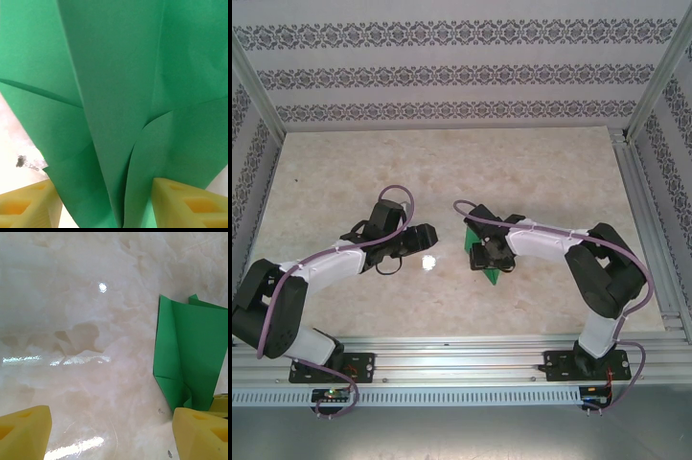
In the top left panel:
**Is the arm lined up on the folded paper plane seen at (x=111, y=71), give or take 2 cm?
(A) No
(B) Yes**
(A) No

